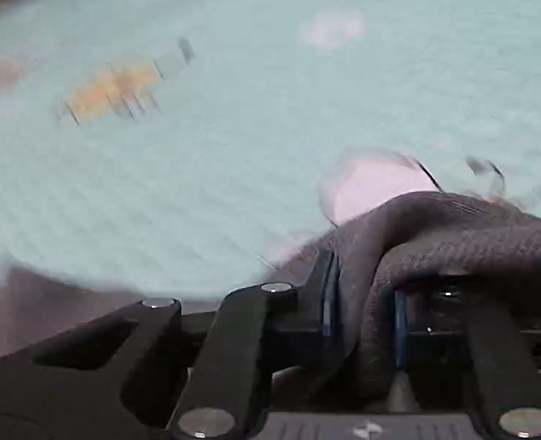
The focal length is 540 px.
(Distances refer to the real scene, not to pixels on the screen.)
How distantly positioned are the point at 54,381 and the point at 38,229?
259 millimetres

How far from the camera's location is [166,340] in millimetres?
82

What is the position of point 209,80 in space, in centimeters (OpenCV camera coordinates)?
(-4.4, -9.5, 36.8)

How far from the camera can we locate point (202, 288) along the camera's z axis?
0.218m

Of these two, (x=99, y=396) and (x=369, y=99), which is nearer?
(x=99, y=396)

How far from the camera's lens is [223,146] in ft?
0.966

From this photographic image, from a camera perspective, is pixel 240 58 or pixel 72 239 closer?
pixel 72 239

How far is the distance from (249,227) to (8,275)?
147 mm

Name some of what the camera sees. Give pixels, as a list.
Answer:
- grey fabric (479, 242)

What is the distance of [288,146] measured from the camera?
0.887 feet

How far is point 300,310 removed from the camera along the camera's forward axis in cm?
9.6

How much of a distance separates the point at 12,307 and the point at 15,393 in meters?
0.186

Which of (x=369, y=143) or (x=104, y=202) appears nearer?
(x=369, y=143)

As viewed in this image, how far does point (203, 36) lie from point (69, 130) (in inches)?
5.46

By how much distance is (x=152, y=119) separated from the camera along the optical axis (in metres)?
0.356

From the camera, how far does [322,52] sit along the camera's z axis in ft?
1.112

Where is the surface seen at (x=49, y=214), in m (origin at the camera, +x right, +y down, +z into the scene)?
(-0.134, 0.000, 0.311)

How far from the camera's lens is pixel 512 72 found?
24.4cm
